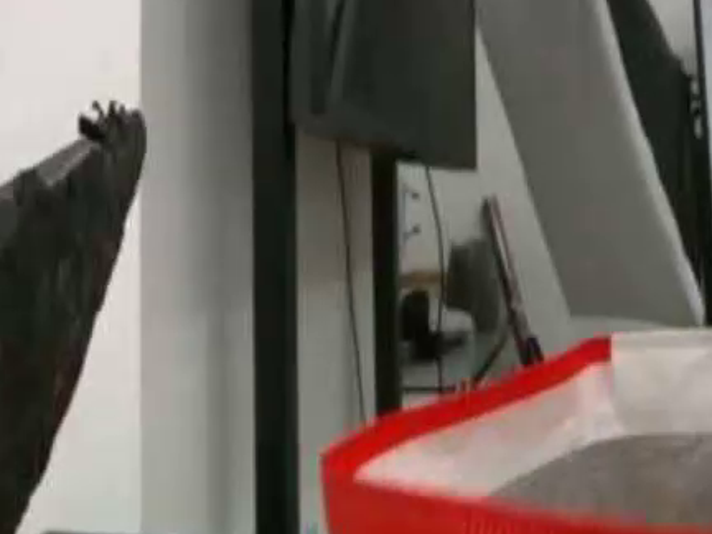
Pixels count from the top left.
### I want to know how far the spot at pixel (x=661, y=500) is from the camera.
0.32 m

### quick q: the spot at pixel (x=498, y=229) farther from cam than the spot at pixel (x=460, y=135)? Answer yes or no.
yes

### what is distance of the spot at pixel (x=539, y=131) to the camera
1.85 m

### camera to the spot at pixel (x=546, y=289) distance pls
2.91 m

### Depth reading at the spot at pixel (x=155, y=416)?
0.88 m

### please estimate depth for the spot at pixel (x=68, y=71)
0.87 m

